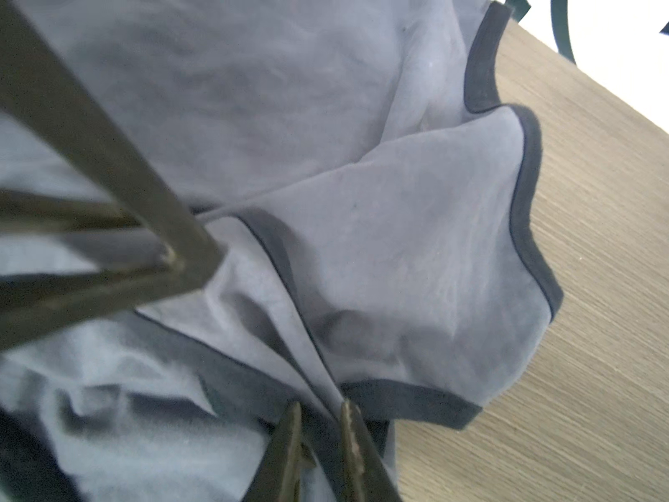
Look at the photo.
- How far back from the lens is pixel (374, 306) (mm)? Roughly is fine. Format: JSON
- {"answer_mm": 134}
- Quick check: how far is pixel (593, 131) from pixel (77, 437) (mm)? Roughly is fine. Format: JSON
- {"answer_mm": 394}
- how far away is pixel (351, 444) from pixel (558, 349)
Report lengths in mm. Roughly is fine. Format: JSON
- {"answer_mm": 189}
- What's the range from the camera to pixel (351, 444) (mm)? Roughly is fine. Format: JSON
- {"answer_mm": 76}
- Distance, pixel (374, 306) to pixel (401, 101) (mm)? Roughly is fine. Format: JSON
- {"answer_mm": 115}
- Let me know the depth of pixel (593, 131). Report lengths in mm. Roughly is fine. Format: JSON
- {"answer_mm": 256}
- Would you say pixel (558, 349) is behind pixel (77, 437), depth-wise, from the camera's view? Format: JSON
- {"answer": true}
